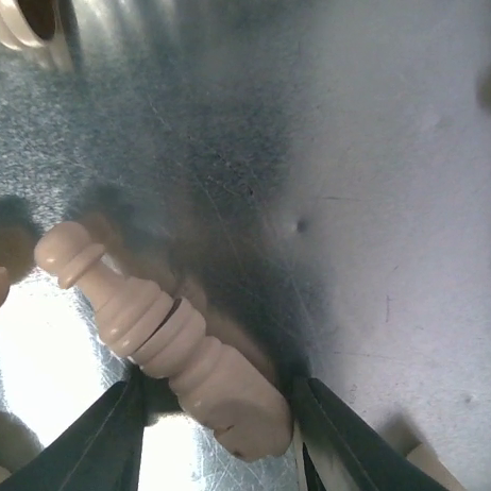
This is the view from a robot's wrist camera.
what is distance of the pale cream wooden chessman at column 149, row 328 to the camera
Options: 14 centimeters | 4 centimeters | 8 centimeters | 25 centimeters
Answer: 8 centimeters
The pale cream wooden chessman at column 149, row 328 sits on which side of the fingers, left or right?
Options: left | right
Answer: left
